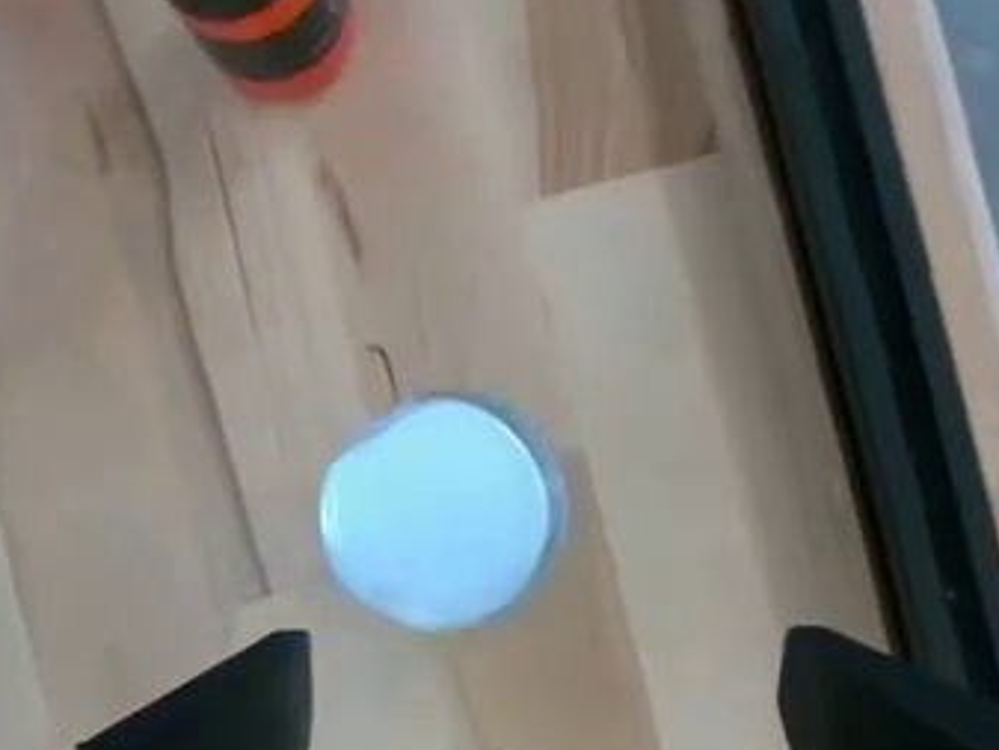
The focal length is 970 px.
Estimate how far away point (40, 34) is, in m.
0.21
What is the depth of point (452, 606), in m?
0.11
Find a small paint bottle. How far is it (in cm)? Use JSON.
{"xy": [277, 34], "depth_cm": 18.1}
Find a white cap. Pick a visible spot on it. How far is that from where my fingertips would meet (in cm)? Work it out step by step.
Where the fingertips would meet: pixel (572, 677), depth ≈ 10.9 cm
White cap: pixel (446, 496), depth ≈ 11.1 cm
Ahead = object depth - fingertip depth = 11.1 - 10.9 = 0.2 cm
Right of the fingertips ≈ -1.4 cm
Down from the fingertips ≈ -2.0 cm
Total distance = √(ahead² + right² + down²) = √(0.2² + (-1.4)² + (-2.0)²) = 2.4 cm
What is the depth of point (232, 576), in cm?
21.3
